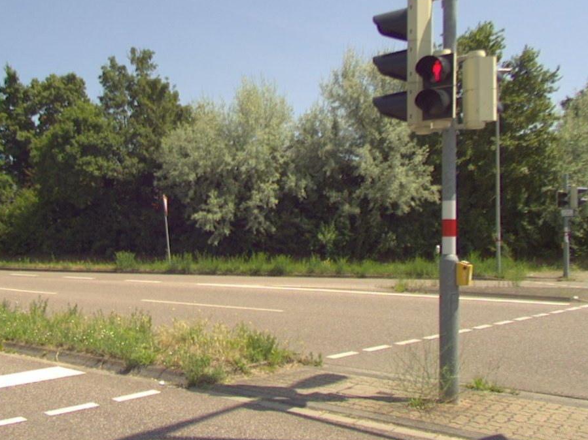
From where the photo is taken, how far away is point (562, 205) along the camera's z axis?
2827 cm

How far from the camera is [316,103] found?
97.3 feet

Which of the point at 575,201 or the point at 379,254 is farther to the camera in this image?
the point at 379,254

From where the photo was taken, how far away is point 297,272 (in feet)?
77.6

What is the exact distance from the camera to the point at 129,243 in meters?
29.4

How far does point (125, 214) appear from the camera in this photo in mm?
29600

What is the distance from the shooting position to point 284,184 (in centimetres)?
2732

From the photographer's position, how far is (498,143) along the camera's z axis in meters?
24.6

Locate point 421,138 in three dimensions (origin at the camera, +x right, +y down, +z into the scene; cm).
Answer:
(523, -340, 2942)

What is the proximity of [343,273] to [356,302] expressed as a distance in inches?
385

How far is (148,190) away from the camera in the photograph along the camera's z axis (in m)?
28.9

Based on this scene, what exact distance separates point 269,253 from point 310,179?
3.44 metres

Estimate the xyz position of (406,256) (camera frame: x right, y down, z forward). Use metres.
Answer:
(4.37, 1.46, 27.60)

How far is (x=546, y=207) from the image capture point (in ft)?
92.1

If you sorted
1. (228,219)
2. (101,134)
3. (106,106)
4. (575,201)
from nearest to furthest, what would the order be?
(575,201) < (228,219) < (101,134) < (106,106)

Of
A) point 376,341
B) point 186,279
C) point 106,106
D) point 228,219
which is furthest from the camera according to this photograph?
point 106,106

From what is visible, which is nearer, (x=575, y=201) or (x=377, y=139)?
(x=575, y=201)

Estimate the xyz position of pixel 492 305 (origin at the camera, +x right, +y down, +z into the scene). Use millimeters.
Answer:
(3743, 1614, 13642)

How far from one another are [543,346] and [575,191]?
17434 millimetres

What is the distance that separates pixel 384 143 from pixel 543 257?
779 centimetres

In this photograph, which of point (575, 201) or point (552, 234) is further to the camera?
point (552, 234)

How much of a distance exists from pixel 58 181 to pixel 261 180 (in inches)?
363

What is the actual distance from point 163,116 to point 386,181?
10267 millimetres
